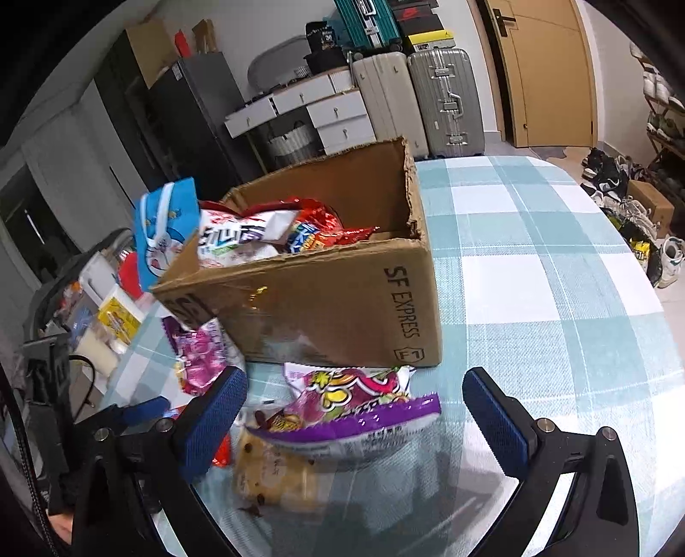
Q: how far away is the surface at (293, 450) from the camera in this shot
In inches, please. A rough figure will do. Number only.
A: 5
Q: Which of these two is further from the camera: the surface at (299, 230), the surface at (510, 124)?
A: surface at (510, 124)
Q: Please compare the surface at (325, 135) and the surface at (427, 414) and say which is nearer to the camera.
A: surface at (427, 414)
Q: Does the camera see the surface at (433, 325) from a shorter distance than the surface at (186, 140)?
A: Yes.
